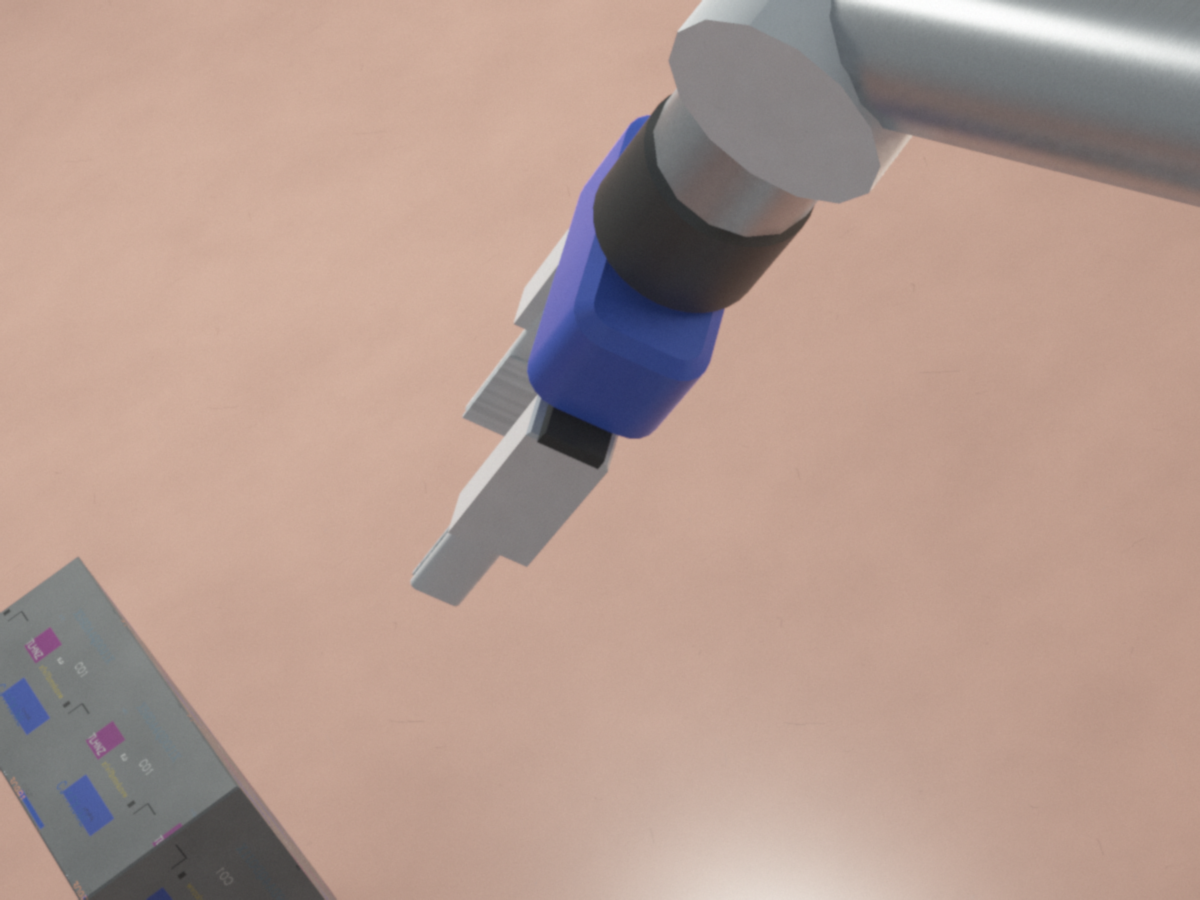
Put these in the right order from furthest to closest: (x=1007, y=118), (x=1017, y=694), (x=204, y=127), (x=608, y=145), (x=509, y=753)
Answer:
(x=204, y=127)
(x=608, y=145)
(x=509, y=753)
(x=1017, y=694)
(x=1007, y=118)

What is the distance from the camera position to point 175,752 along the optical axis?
1231 mm

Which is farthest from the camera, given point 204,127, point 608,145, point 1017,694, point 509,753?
point 204,127

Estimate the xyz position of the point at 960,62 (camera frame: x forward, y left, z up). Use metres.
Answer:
(0.897, -0.087, 0.094)

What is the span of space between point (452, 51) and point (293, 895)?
693 mm

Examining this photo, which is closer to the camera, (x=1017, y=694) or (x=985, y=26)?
(x=985, y=26)

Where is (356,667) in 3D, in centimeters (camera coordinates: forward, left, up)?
(154.1, 10.1, -9.1)

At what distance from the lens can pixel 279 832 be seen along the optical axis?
1298 mm

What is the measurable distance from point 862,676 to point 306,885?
10.68 inches

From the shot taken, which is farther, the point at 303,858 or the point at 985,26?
the point at 303,858

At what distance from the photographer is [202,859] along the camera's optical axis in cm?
121.3

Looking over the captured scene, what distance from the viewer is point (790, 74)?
95.1 centimetres

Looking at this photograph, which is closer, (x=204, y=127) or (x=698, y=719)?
(x=698, y=719)

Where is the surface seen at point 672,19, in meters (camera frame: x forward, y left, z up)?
(1.775, -0.035, 0.206)

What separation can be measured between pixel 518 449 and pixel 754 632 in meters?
0.378

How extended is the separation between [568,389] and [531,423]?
0.022 m

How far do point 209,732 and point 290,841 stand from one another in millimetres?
53

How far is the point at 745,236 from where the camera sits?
1.029m

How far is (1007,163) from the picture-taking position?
159.2 cm

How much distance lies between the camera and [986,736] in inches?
53.71

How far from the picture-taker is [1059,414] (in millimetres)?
1468

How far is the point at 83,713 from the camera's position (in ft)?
4.153

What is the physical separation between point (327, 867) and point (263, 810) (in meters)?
0.169
